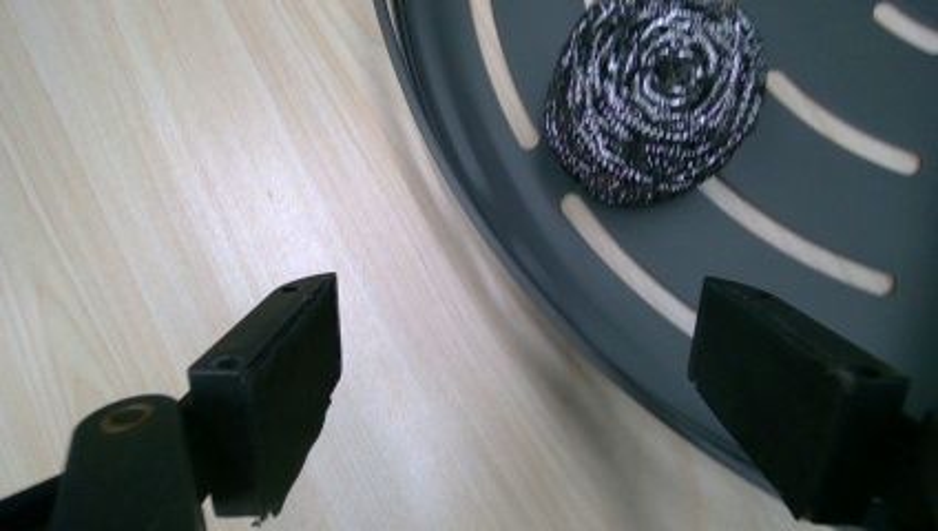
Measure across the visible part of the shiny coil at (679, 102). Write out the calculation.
Real span ≈ 5.8 cm
Edges: (547, 102), (759, 102)
Span in pixels = 759 - 547 = 212 px
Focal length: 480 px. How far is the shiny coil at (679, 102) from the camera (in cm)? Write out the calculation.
Distance from the camera = focal length · real span / span in pixels = 480 · 5.8 / 212 = 13.1 cm
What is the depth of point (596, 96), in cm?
13.4
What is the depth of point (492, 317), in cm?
17.0
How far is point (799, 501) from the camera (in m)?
0.07
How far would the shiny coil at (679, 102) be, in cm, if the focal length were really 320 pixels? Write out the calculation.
Distance from the camera = focal length · real span / span in pixels = 320 · 5.8 / 212 = 8.8 cm
